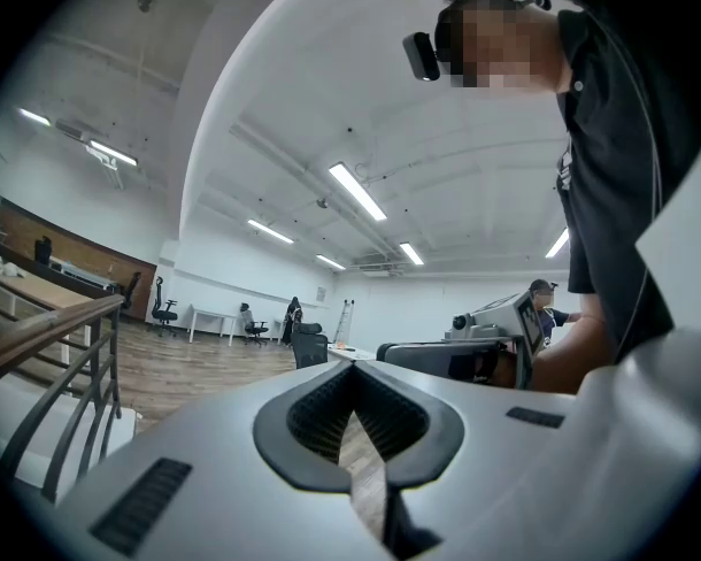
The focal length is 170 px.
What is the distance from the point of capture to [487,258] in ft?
13.778

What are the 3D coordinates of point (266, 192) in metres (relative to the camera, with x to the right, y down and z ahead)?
(-1.792, -1.866, 3.250)

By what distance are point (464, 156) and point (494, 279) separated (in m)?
3.755

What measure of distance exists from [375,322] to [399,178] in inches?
173.55

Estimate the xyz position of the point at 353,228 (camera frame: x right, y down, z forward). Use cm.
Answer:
(7.4, -135.6, 438.3)

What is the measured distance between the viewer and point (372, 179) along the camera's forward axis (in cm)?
278.8

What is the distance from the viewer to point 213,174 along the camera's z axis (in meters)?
2.639

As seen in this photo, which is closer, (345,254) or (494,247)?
(494,247)

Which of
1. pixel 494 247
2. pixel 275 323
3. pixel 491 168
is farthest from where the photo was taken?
pixel 275 323

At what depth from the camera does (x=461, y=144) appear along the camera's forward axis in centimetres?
181.9

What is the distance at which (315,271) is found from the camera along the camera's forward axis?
260.00 inches

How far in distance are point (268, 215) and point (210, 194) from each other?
1.457 meters

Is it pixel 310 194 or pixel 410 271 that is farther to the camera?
pixel 410 271

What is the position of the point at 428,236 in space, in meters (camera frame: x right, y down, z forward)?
(2.065, -1.181, 4.328)

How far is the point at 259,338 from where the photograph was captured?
4837mm

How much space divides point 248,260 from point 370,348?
4.713 m

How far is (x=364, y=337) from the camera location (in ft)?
18.953

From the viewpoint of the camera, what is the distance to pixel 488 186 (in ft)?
7.796

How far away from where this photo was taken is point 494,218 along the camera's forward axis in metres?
3.106

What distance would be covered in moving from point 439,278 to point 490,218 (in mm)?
2372

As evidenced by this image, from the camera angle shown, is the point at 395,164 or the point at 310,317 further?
the point at 310,317

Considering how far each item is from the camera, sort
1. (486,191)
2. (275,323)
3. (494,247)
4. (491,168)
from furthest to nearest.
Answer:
1. (275,323)
2. (494,247)
3. (486,191)
4. (491,168)

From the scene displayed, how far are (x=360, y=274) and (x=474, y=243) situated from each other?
4034 mm
